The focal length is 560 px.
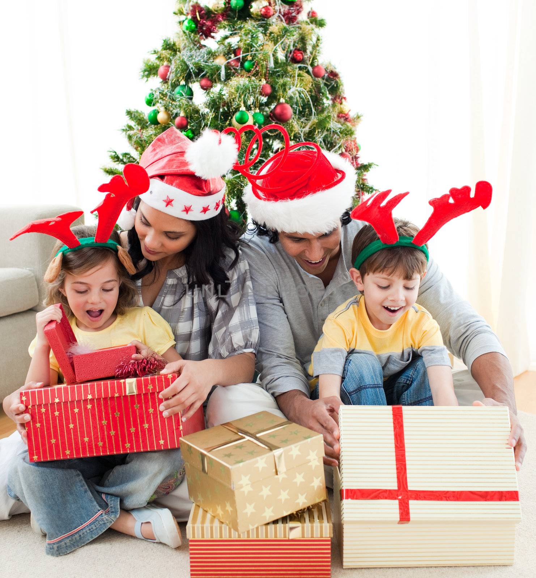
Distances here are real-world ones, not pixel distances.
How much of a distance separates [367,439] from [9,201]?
3.29 meters

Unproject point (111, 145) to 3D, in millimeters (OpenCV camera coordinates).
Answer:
(-1031, -952, 3721)

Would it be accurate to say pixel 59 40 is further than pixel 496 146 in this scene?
Yes

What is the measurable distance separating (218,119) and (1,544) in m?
1.57

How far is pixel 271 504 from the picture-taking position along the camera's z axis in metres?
1.20

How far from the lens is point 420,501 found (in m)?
1.23

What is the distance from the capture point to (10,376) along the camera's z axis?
89.9 inches

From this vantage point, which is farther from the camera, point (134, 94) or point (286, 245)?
point (134, 94)

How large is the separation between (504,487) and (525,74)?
2048mm

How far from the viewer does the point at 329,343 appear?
5.16ft

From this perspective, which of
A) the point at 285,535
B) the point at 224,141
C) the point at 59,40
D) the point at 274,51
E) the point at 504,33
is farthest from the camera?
the point at 59,40

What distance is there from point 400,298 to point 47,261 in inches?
62.4

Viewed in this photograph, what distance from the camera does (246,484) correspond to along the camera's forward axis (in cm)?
116

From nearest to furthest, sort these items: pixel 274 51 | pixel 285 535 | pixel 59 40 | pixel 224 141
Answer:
pixel 285 535 < pixel 224 141 < pixel 274 51 < pixel 59 40

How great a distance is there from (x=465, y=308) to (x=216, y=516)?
969 millimetres

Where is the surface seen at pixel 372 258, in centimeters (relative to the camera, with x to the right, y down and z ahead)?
(28, -8, 153)

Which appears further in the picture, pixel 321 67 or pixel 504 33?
pixel 504 33

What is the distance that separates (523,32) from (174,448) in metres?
2.39

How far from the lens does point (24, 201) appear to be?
12.4ft

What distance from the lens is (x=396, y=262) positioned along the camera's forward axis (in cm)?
150

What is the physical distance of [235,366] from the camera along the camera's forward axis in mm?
1604

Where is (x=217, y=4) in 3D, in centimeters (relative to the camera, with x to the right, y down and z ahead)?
(-19, -110, 218)

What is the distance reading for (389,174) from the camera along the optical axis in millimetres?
3148
